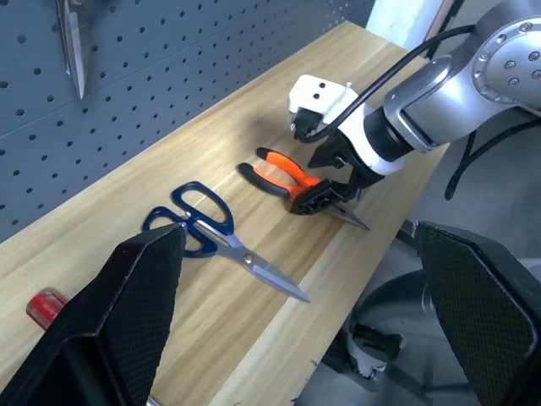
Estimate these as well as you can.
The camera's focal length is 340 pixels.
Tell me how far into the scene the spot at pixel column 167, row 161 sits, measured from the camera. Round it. around 38 cm
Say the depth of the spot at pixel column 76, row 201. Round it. around 34 cm
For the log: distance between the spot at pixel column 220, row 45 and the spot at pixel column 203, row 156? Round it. around 14 cm
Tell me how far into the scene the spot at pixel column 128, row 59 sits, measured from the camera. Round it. around 30 cm
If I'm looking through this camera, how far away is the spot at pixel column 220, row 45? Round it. around 40 cm
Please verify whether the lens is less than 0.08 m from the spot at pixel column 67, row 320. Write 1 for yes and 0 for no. 1
